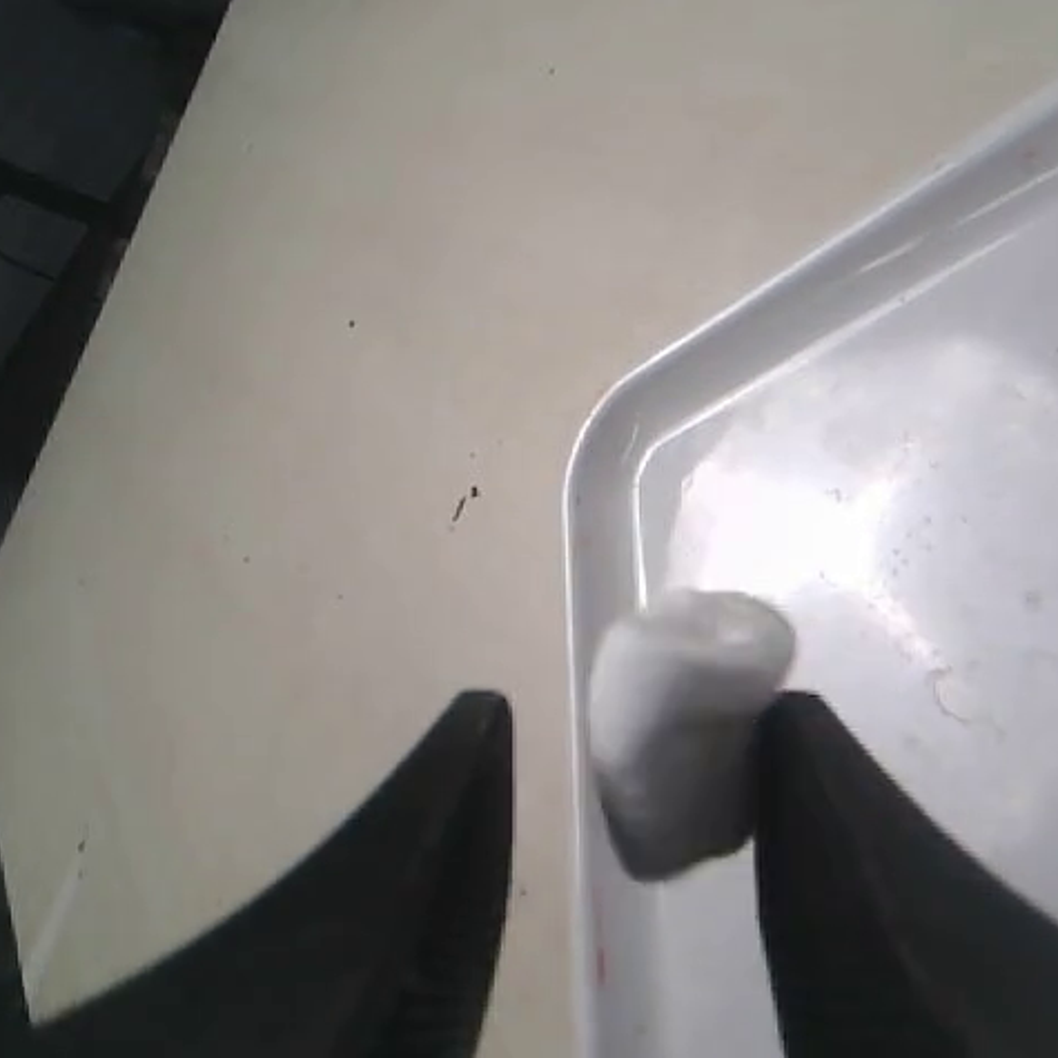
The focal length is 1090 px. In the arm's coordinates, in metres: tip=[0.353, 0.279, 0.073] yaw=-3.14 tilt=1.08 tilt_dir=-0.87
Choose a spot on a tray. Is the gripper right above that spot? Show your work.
Tray: pixel (1025, 439)
Spot straight below the gripper: (1038, 818)
Gap right in the image ≈ 0.005 m
Gap up in the image ≈ 0.063 m
Image right, in the arm's axes = (cos(yaw), sin(yaw)) = (cos(-3.14), sin(-3.14)) = (-1.000, -0.002)
Image up, in the arm's axes = (-sin(yaw), cos(yaw)) = (0.002, -1.000)
Move = gap right * image right + gap up * image up = 0.005 * (-1.000, -0.002) + 0.063 * (0.002, -1.000) = (-0.005, -0.063) m
Target = tip + move = (0.353, 0.279) + (-0.005, -0.063) = (0.348, 0.216) m
Distance to move = sqrt((-0.005)^2 + (-0.063)^2) = 0.063 m
Lined up (within 0.02 m)? 0.063 >= 0.02, so no
